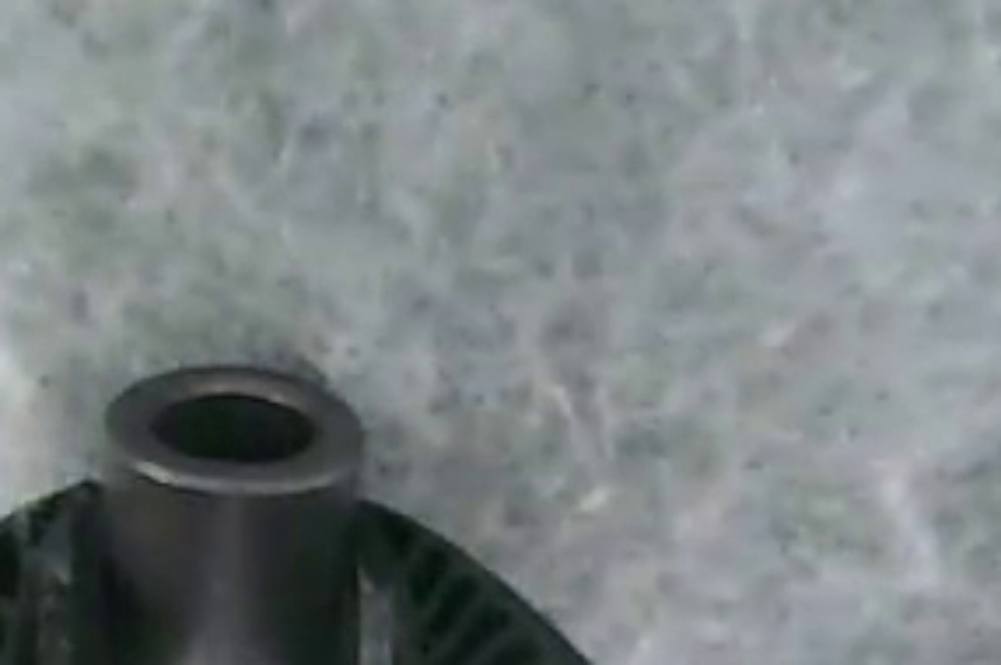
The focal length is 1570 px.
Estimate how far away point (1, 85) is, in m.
0.11
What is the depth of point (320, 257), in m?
0.12
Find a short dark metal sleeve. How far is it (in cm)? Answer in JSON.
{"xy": [239, 481], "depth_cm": 10.5}
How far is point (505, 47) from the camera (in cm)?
11.3
